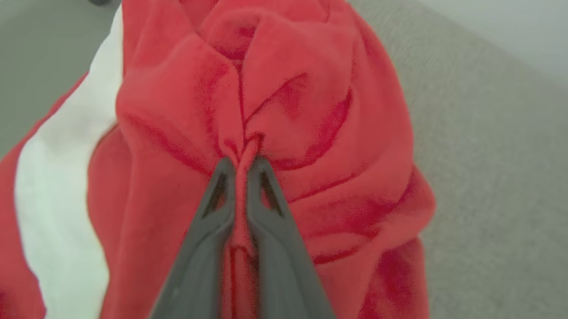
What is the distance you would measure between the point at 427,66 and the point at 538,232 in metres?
0.121

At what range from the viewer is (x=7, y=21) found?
57.4 centimetres

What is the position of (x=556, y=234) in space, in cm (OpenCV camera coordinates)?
(14.8, 4.1, 19.7)

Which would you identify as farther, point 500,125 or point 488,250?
point 500,125

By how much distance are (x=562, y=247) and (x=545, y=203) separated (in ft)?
0.085

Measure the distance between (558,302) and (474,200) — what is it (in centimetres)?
6.1

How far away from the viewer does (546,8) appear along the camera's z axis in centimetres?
33.6

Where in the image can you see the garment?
[272,74]

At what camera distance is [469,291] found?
16.5 cm

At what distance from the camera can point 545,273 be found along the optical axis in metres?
0.182

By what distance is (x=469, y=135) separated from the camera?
219 millimetres

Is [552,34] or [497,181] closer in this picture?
[497,181]

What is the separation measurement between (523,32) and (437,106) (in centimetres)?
21.7

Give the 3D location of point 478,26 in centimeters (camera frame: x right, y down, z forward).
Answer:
(20.3, -14.0, 37.4)

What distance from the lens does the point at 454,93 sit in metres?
0.236

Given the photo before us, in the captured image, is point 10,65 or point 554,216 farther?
point 10,65

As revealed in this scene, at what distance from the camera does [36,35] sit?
572 mm

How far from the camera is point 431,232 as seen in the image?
174 millimetres
